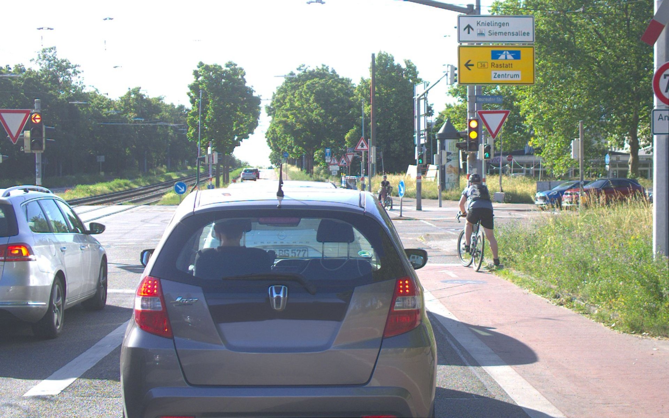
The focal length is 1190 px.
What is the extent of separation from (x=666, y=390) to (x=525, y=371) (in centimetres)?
127

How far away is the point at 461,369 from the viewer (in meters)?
10.2

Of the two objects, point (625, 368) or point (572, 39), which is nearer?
point (625, 368)

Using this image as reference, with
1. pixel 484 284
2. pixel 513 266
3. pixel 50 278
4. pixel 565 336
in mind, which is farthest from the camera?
pixel 513 266

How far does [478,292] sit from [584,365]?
7.07 meters

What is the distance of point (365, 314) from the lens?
5.97 m

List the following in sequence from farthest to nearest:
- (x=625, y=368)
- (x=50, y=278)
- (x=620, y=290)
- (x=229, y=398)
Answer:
(x=620, y=290) > (x=50, y=278) > (x=625, y=368) > (x=229, y=398)

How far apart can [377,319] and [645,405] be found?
11.3ft

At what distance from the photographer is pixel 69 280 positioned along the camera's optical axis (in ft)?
40.0

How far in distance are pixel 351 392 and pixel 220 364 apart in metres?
0.67

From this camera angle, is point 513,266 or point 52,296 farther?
point 513,266

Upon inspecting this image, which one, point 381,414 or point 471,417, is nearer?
point 381,414

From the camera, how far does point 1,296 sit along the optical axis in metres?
10.9

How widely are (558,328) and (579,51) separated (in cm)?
6364

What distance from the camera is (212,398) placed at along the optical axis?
5889 mm

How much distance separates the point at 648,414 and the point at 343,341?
3.22 m

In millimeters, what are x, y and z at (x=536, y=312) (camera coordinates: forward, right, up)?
(14727, 2521, -1321)

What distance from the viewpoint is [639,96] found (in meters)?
73.7

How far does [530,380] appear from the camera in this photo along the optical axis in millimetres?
9621

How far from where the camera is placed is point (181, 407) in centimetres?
591

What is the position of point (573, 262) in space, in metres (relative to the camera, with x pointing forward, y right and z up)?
(16.26, 3.29, -0.78)

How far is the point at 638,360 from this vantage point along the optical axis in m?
10.8

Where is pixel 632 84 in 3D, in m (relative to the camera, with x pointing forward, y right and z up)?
(74.05, 18.61, 7.40)
